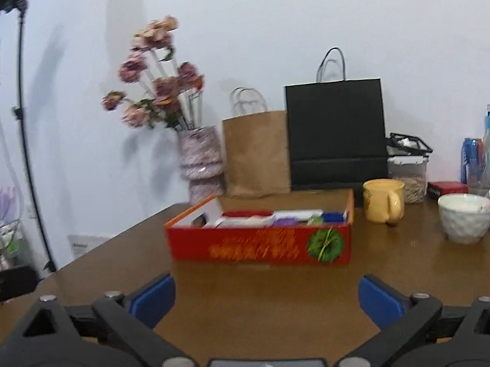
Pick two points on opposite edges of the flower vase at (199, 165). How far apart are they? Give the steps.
Actual span ≈ 12.8 cm
Edges: (180, 168), (223, 162)
Span in the image = √((223 − 180)² + (168 − 162)²) = 43 px
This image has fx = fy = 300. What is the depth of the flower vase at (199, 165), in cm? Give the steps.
Depth = focal length × actual span / span in the image = 300 × 12.8 / 43 = 89.3 cm
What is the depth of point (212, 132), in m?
0.844
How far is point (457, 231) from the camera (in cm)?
45.5
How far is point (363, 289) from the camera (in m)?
0.125
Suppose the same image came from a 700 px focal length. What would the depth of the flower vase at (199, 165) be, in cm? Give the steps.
Depth = focal length × actual span / span in the image = 700 × 12.8 / 43 = 208.4 cm
